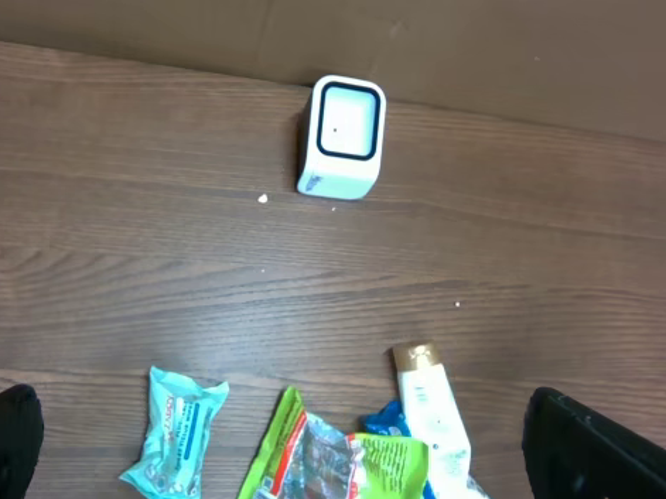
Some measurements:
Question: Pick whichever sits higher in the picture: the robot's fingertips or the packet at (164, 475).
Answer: the robot's fingertips

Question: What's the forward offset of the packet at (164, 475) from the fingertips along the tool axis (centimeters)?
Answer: 21.0

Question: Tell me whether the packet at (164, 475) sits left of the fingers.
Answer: yes

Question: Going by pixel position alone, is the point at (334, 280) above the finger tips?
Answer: yes

